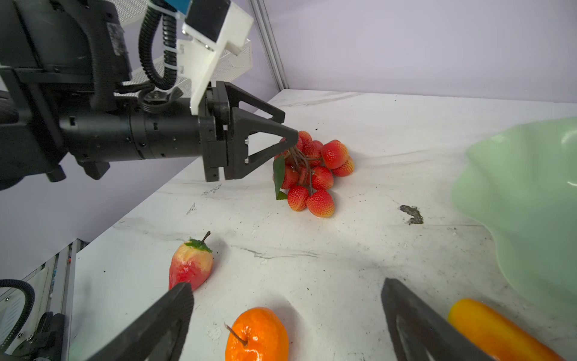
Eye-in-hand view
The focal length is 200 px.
<question>With x increasing toward the image's left edge, which of the mango or the strawberry at (190,265) has the larger x?</question>
<answer>The strawberry</answer>
<question>If the picture were rotated 270 degrees clockwise, would the mango appear below or above the strawberry at (190,265)?</question>
<answer>Above</answer>
